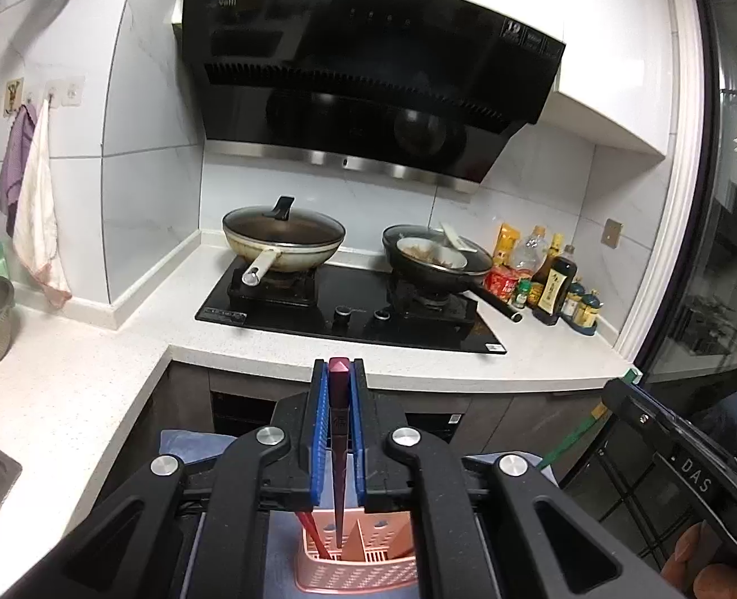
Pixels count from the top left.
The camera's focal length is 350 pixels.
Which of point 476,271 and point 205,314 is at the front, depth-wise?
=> point 205,314
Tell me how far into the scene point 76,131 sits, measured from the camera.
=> 16 inches
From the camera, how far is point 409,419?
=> 30 inches
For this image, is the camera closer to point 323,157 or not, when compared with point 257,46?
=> no
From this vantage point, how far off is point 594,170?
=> 44 inches
